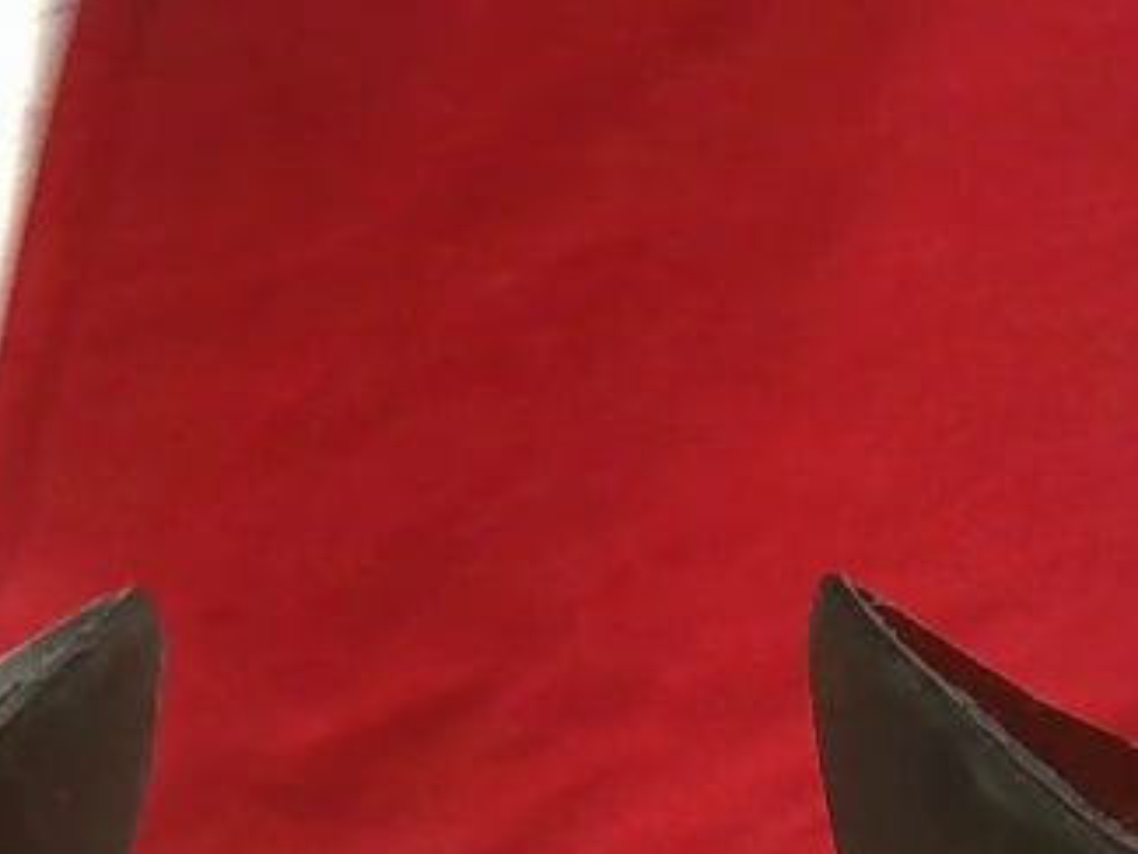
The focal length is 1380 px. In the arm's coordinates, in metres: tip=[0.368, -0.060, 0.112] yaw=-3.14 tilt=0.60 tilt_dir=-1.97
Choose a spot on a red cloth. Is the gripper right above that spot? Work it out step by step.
Red cloth: at (726, 106)
Where the gripper would land: (334, 381)
Error right in the picture: about 0.071 m
Error up in the picture: about 0.046 m
Picture right, in the arm's axes = (cos(yaw), sin(yaw)) = (cos(-3.14), sin(-3.14)) = (-1.000, -0.002)
Picture up, in the arm's axes = (-sin(yaw), cos(yaw)) = (0.002, -1.000)
Move = error right * picture right + error up * picture up = 0.071 * (-1.000, -0.002) + 0.046 * (0.002, -1.000) = (-0.071, -0.046) m
New position = tip + move = (0.368, -0.060) + (-0.071, -0.046) = (0.297, -0.106) m
Distance to move = sqrt((-0.071)^2 + (-0.046)^2) = 0.085 m
Lined up (within 0.02 m)? 0.085 >= 0.02, so no
